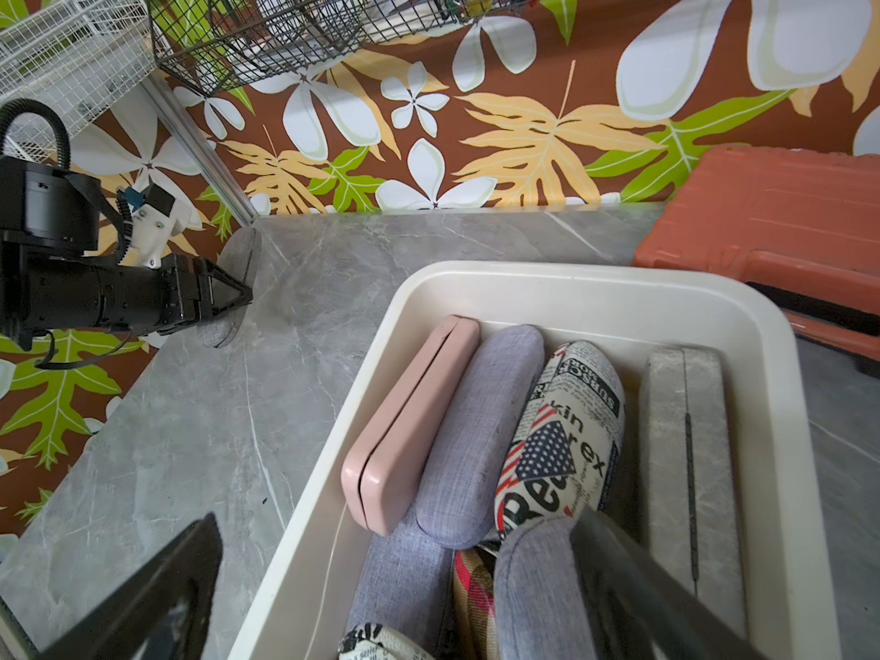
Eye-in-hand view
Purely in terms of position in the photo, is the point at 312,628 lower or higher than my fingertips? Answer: In the photo, the point at 312,628 appears lower than the fingertips.
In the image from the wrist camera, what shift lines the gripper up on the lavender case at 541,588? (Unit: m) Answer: That's 0.063 m right and 0.070 m down.
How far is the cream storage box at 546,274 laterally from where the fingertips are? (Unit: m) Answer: It's 0.109 m right.
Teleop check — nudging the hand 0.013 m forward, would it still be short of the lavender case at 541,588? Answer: yes
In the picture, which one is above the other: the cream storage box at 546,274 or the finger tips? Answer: In the picture, the cream storage box at 546,274 is above the finger tips.
